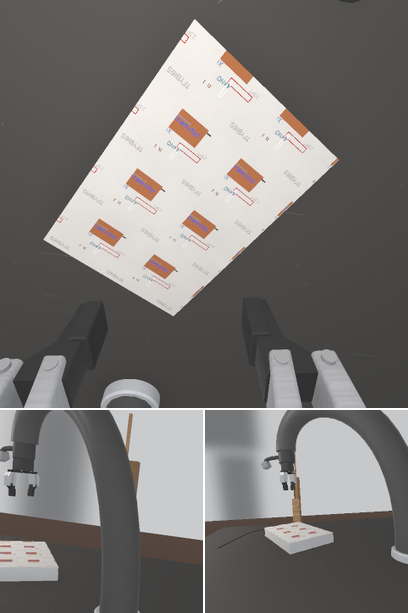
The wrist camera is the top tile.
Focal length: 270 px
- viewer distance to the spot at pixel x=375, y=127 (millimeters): 269
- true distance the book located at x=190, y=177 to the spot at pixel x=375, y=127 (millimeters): 188
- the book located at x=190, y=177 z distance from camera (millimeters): 250
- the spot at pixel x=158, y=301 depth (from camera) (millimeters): 311
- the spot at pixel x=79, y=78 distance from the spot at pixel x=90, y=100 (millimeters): 21
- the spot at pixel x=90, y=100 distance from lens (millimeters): 252
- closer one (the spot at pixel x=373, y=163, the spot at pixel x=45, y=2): spot at pixel x=45, y=2
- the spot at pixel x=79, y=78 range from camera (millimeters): 244
